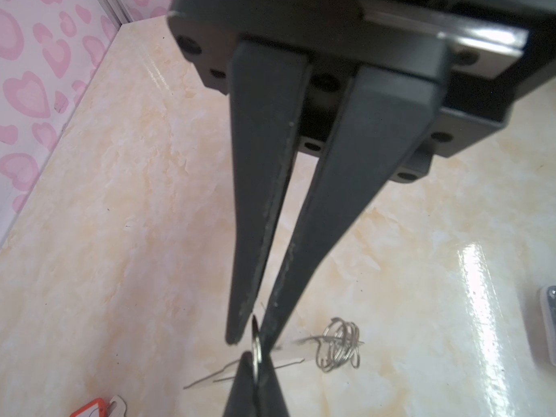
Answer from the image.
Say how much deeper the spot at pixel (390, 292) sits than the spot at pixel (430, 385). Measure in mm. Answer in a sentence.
The spot at pixel (390, 292) sits 34 mm further back.
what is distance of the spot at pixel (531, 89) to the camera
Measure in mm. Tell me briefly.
Depth: 75 mm.
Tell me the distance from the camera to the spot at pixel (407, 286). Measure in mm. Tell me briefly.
Roughly 256 mm.
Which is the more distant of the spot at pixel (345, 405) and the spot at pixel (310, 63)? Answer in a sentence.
The spot at pixel (345, 405) is the more distant one.
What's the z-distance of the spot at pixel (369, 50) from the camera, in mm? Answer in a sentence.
The depth is 65 mm.
